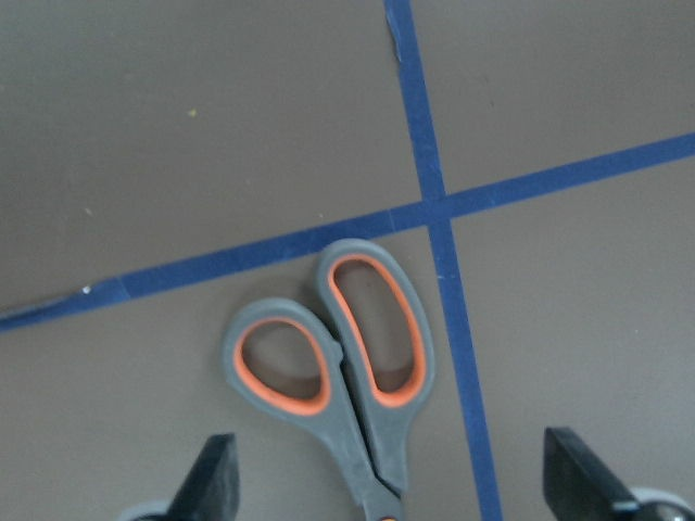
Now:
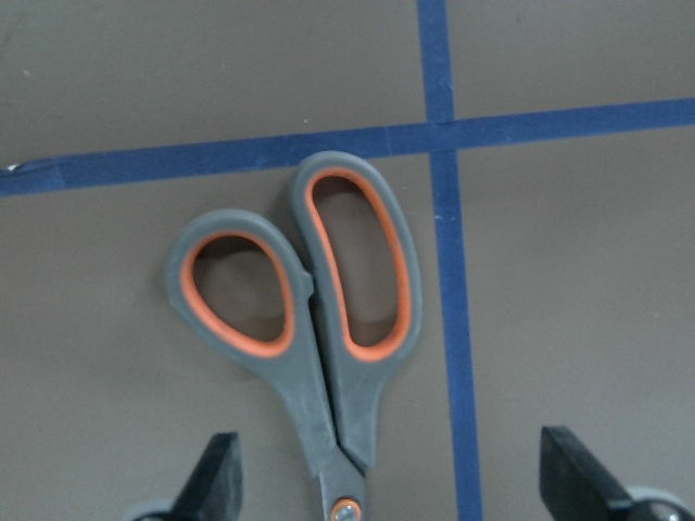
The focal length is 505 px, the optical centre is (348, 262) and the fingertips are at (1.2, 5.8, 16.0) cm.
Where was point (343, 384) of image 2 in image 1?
[375, 428]
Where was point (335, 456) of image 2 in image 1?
[374, 486]
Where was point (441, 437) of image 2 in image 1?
[462, 458]
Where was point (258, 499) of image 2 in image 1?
out of view
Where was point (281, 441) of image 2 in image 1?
[329, 479]
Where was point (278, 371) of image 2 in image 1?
[320, 425]
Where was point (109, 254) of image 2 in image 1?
[170, 348]
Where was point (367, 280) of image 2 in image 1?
[386, 339]
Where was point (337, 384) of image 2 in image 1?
[370, 429]
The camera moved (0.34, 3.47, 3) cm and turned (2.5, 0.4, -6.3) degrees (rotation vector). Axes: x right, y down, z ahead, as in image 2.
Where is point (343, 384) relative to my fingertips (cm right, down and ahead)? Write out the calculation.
Match in image 1: (375, 428)
Lens distortion: small
Without the rotation = (375, 428) rotated by (-2.5, -0.4, 6.3) degrees = (352, 455)
Shift in y = 455 - 384 = 71 px
Pixels from centre = 455 - 262 = 193 px
Depth = (focal length * move down - pixels from centre * move ahead) / shift = (505 * 3.47 - 193 * 3) / 71 = (1752.35 - 579) / 71 = 1173.35 / 71 = 16.5 cm
Right of the camera = (x - centre x) * depth / focal length = (343 - 348) * 16.5 / 505 = -0.2 cm
Down from the camera = (y - centre y) * depth / focal length = (384 - 262) * 16.5 / 505 = 4.0 cm
Offset = (right, down, depth) - fingertips = (-0.2, 4.0, 16.5) - (1.2, 5.8, 16.0) = (-1.4, -1.8, 0.5) cm
Would the fingertips close on that exact spot? maybe
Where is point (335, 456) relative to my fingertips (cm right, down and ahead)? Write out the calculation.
Match in image 1: (374, 486)
Lens distortion: small
Without the rotation = (374, 486) rotated by (-2.5, -0.4, 6.3) degrees = (345, 514)
Shift in y = 514 - 456 = 58 px
Pixels from centre = 514 - 262 = 252 px
Depth = (focal length * move down - pixels from centre * move ahead) / shift = (505 * 3.47 - 252 * 3) / 58 = (1752.35 - 756) / 58 = 996.35 / 58 = 17.2 cm
Right of the camera = (x - centre x) * depth / focal length = (335 - 348) * 17.2 / 505 = -0.4 cm
Down from the camera = (y - centre y) * depth / focal length = (456 - 262) * 17.2 / 505 = 6.6 cm
Offset = (right, down, depth) - fingertips = (-0.4, 6.6, 17.2) - (1.2, 5.8, 16.0) = (-1.6, 0.8, 1.2) cm
Would the fingertips close on that exact spot? maybe
